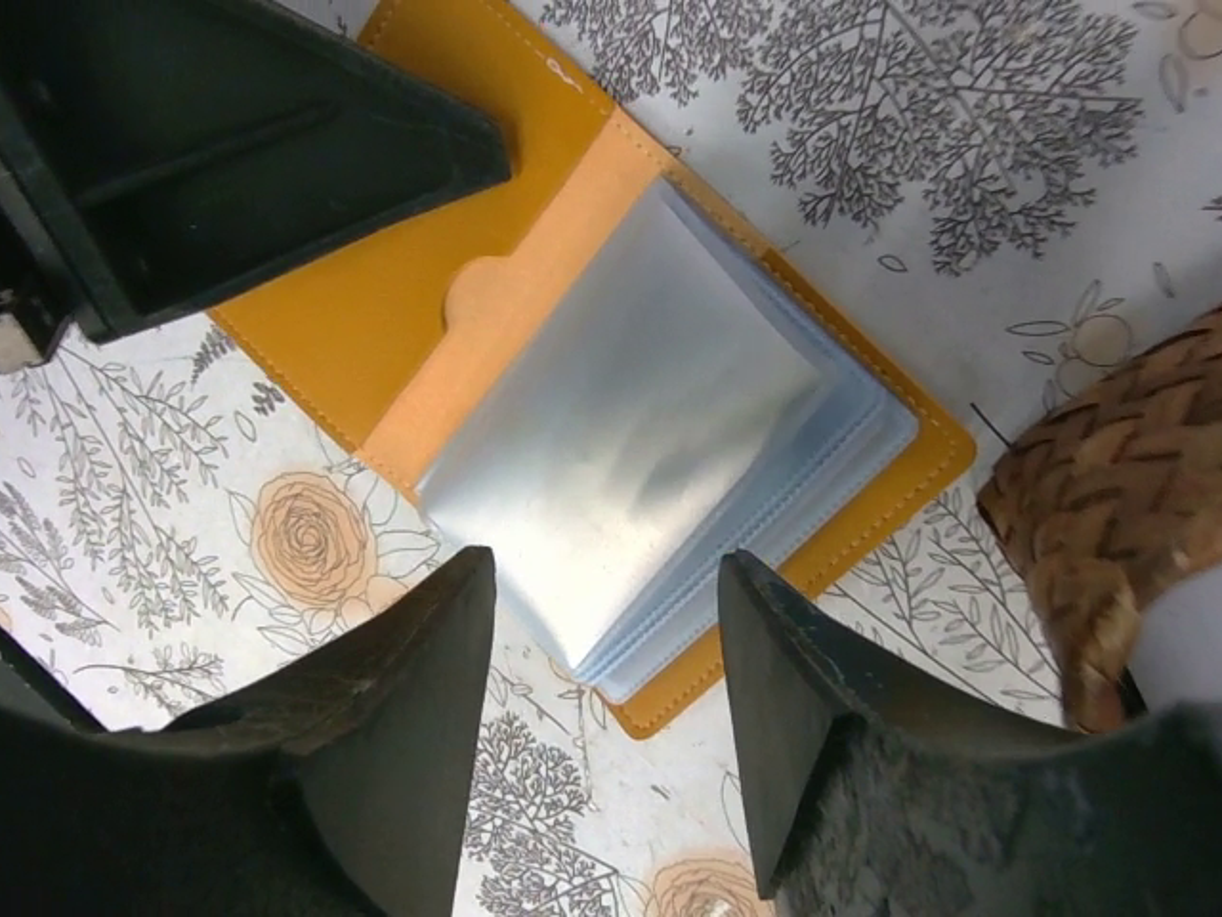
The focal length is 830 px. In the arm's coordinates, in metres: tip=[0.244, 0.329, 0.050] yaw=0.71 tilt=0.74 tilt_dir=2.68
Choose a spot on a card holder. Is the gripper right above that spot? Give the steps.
Card holder: pixel (390, 333)
Spot straight below the gripper: (634, 543)
Gap right in the image ≈ -0.068 m
Gap up in the image ≈ 0.040 m
Image right, in the arm's axes = (cos(yaw), sin(yaw)) = (cos(0.71), sin(0.71)) = (0.758, 0.652)
Image up, in the arm's axes = (-sin(yaw), cos(yaw)) = (-0.652, 0.758)
Move = gap right × image right + gap up × image up = -0.068 × (0.758, 0.652) + 0.040 × (-0.652, 0.758) = (-0.078, -0.014) m
Goal = tip + move = (0.244, 0.329) + (-0.078, -0.014) = (0.166, 0.315) m
Distance to move = √((-0.078)² + (-0.014)²) = 0.079 m
Lined up (within 0.02 m)? 0.079 ≥ 0.02, so no
